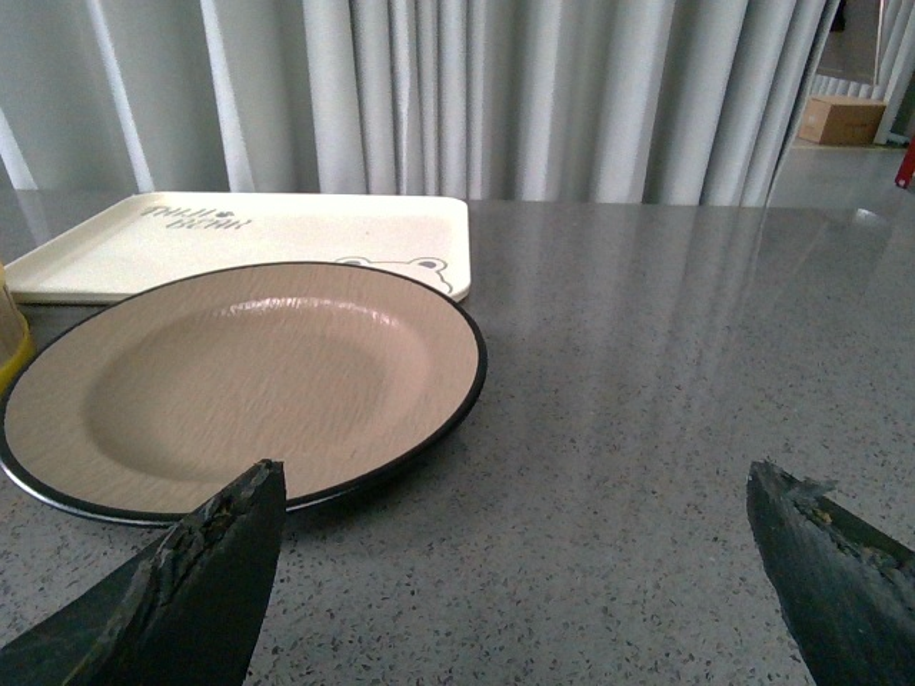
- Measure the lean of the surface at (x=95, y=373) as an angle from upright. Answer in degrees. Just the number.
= 57
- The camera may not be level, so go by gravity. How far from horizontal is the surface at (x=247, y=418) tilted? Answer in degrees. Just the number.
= 6
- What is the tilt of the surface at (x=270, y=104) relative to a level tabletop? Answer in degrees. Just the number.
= 85
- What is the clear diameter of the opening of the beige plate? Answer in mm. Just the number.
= 201
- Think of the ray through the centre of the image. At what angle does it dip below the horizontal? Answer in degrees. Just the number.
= 29
